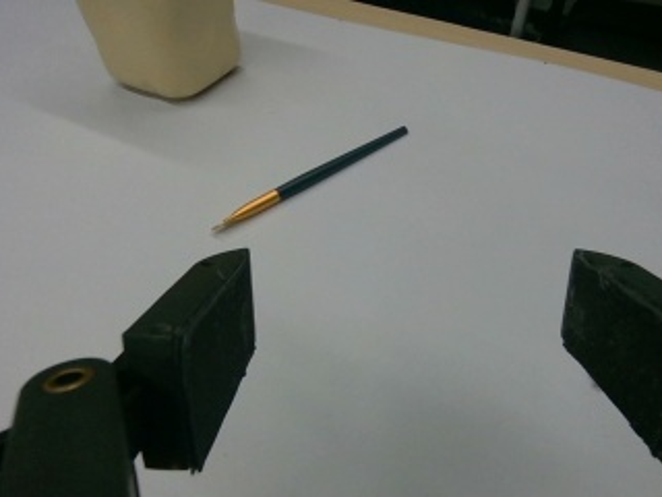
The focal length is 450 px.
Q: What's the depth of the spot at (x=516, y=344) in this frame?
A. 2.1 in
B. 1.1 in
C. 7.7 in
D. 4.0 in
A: C.
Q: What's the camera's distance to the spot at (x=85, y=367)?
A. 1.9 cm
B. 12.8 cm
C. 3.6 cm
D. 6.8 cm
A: D.
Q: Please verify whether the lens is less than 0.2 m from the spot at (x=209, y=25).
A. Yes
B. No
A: B.
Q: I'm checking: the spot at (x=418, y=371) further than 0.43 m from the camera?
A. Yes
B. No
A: B.
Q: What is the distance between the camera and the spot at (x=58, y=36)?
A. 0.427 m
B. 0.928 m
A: A.
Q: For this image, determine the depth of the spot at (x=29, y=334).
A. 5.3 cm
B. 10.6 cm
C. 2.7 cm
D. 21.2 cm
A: D.
